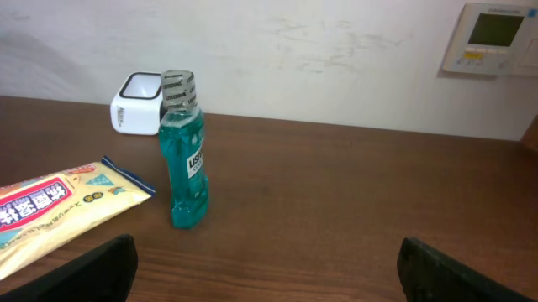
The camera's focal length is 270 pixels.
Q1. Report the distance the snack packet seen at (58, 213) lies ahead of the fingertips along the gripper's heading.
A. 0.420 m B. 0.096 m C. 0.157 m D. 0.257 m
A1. C

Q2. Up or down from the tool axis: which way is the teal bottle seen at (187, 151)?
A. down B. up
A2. A

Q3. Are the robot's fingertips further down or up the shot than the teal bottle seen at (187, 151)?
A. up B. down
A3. B

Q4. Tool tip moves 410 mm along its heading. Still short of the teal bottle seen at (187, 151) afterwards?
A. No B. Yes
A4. A

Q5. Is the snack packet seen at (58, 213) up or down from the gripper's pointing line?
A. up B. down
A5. B

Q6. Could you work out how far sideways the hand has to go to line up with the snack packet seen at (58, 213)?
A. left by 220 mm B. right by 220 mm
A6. A

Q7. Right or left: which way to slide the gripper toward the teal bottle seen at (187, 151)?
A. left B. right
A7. A

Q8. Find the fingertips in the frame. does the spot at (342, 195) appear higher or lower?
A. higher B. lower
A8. A

